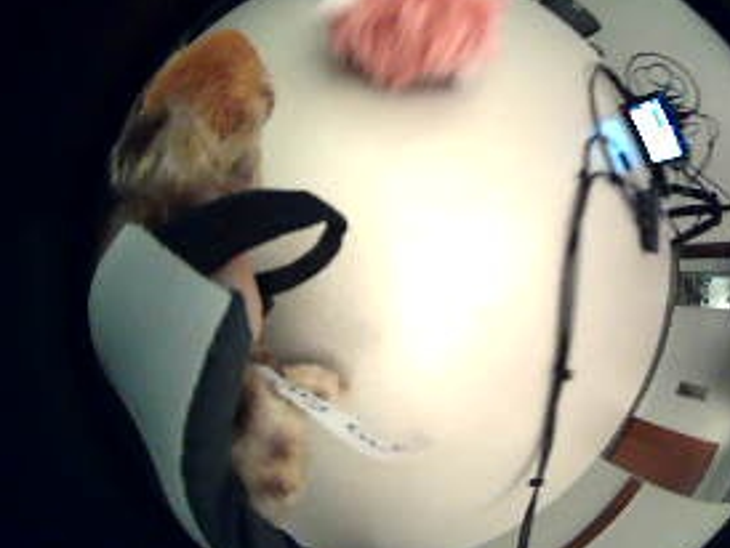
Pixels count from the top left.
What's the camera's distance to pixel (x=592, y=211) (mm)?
Close to 106 millimeters.

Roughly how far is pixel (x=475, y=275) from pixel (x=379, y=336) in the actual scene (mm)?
Close to 59 millimeters.

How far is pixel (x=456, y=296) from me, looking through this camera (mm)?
Estimated at 104 millimeters.

